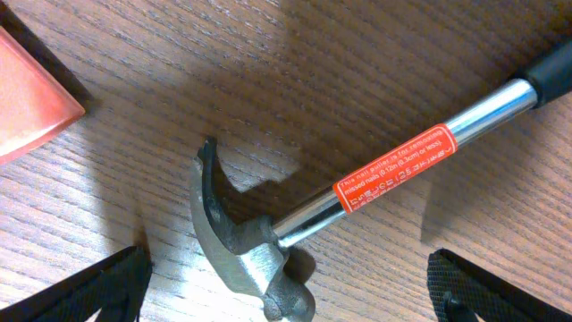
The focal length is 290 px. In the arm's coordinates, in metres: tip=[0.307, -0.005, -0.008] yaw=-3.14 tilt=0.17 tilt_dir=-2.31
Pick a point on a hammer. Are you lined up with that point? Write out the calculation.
Hammer: at (245, 247)
Spot straight below the gripper: (285, 264)
Error right in the picture: about -0.012 m
Error up in the picture: about 0.013 m
Picture right, in the arm's axes = (cos(yaw), sin(yaw)) = (cos(-3.14), sin(-3.14)) = (-1.000, -0.002)
Picture up, in the arm's axes = (-sin(yaw), cos(yaw)) = (0.002, -1.000)
Move = error right * picture right + error up * picture up = -0.012 * (-1.000, -0.002) + 0.013 * (0.002, -1.000) = (0.012, -0.013) m
Goal = tip + move = (0.307, -0.005) + (0.012, -0.013) = (0.319, -0.018) m
Distance to move = sqrt(0.012^2 + (-0.013)^2) = 0.018 m
Lined up (within 0.02 m)? 0.018 < 0.02, so yes
